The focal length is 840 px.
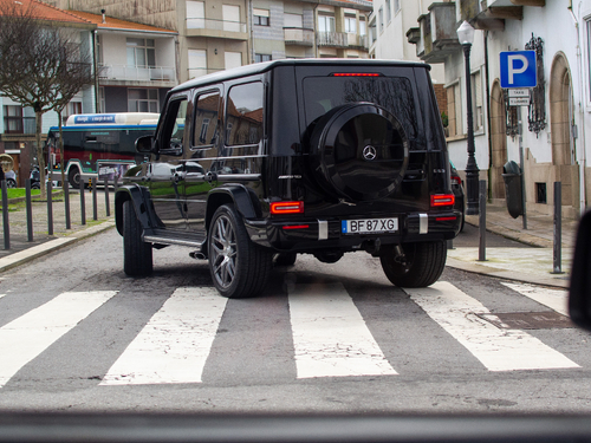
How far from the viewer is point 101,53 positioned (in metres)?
60.3

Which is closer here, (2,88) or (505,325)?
(505,325)

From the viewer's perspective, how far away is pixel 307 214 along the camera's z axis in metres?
7.12

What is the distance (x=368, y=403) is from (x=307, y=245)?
120 inches

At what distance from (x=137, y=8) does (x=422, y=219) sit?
2371 inches

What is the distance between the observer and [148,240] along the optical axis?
931 cm

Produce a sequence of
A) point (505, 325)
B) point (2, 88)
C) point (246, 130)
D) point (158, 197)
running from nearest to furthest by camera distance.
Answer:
1. point (505, 325)
2. point (246, 130)
3. point (158, 197)
4. point (2, 88)

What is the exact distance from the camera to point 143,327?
641cm

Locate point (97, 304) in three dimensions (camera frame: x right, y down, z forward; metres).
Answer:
(-1.78, 0.74, 7.63)

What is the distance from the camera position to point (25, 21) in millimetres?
36698

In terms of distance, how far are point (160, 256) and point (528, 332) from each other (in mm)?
6932

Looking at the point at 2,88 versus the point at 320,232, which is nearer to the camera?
the point at 320,232

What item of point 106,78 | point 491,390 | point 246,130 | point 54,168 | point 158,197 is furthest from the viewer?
point 106,78

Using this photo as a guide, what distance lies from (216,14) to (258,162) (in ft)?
193

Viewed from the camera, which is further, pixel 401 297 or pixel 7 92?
pixel 7 92

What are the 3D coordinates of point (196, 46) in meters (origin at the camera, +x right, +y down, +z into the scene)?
(-7.37, -13.05, 62.88)

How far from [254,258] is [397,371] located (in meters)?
2.70

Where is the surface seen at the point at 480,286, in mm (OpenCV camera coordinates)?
(1843, 647, 8413)

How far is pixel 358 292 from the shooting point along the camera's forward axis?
809cm

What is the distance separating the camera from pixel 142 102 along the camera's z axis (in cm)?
6260

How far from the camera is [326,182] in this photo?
7.04 metres

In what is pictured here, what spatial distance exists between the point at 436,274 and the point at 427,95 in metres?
1.72

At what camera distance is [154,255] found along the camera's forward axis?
12.1 meters
